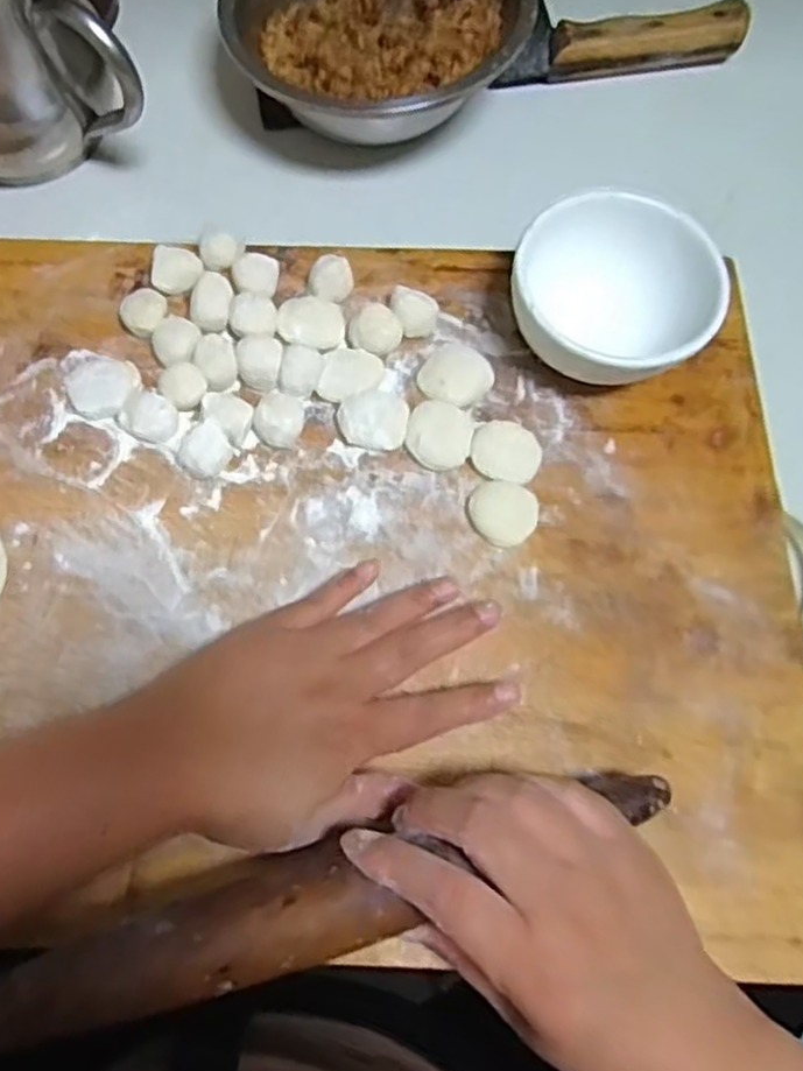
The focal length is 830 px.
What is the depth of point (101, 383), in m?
0.421
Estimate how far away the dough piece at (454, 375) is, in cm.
42.9
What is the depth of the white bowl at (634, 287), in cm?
40.9
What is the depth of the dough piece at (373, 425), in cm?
41.6
